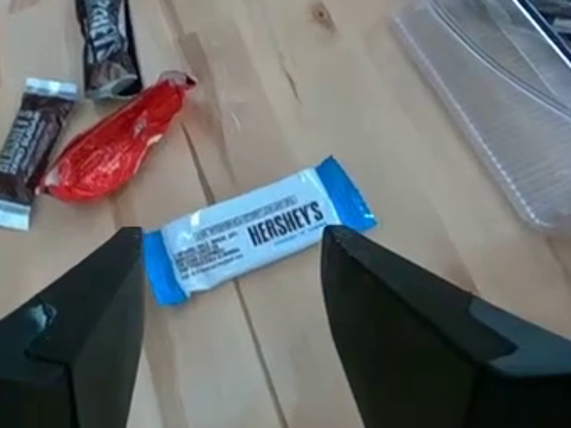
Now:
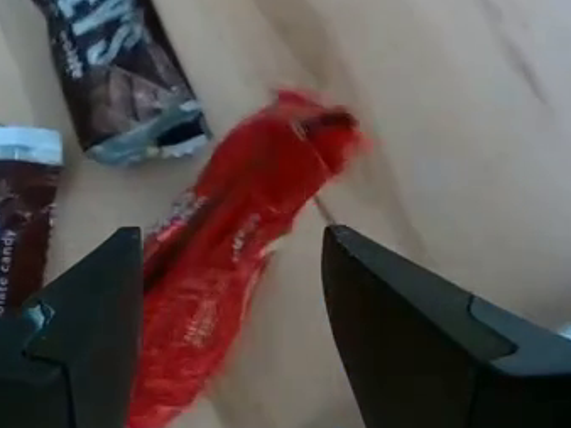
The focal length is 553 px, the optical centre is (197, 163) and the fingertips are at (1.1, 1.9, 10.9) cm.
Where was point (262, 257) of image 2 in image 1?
[149, 144]
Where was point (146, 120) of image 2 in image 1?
[112, 81]
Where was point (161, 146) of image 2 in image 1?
[117, 95]
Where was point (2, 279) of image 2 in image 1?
[34, 141]
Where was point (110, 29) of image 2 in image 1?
[108, 45]
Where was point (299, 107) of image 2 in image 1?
[175, 75]
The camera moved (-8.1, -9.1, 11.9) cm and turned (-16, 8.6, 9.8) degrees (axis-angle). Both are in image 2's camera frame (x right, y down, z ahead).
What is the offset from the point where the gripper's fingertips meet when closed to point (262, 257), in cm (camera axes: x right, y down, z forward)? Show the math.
Same point in image 1: (149, 144)
Lens distortion: small
Without the rotation = (149, 144) rotated by (16, -8.6, -9.8) degrees = (42, -2)
Disparity in y = -2 - 257 = -259 px
Pixels from centre = -2 - 163 = -165 px
Depth = (focal length * move down - pixels from centre * move ahead) / disparity = (553 * (-9.1) - (-165) * 11.9) / (-259) = (-5032.3 - (-1963.5)) / (-259) = -3068.8 / (-259) = 11.8 cm
Right of the camera = (x - centre x) * depth / focal length = (262 - 197) * 11.8 / 553 = 1.4 cm
Down from the camera = (y - centre y) * depth / focal length = (257 - 163) * 11.8 / 553 = 2.0 cm
Offset = (right, down, depth) - fingertips = (1.4, 2.0, 11.8) - (1.1, 1.9, 10.9) = (0.3, 0.1, 0.9) cm
Is that point where the fingertips would close? maybe
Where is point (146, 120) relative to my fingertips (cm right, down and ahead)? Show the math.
Same point in image 1: (112, 81)
Lens distortion: small
Without the rotation = (112, 81) rotated by (16, -8.6, -9.8) degrees = (-16, -68)
Disparity in y = -68 - 120 = -188 px
Pixels from centre = -68 - 163 = -231 px
Depth = (focal length * move down - pixels from centre * move ahead) / disparity = (553 * (-9.1) - (-231) * 11.9) / (-188) = (-5032.3 - (-2748.9)) / (-188) = -2283.4 / (-188) = 12.1 cm
Right of the camera = (x - centre x) * depth / focal length = (146 - 197) * 12.1 / 553 = -1.1 cm
Down from the camera = (y - centre y) * depth / focal length = (120 - 163) * 12.1 / 553 = -0.9 cm
Offset = (right, down, depth) - fingertips = (-1.1, -0.9, 12.1) - (1.1, 1.9, 10.9) = (-2.2, -2.8, 1.2) cm
Is that point where the fingertips would close? no
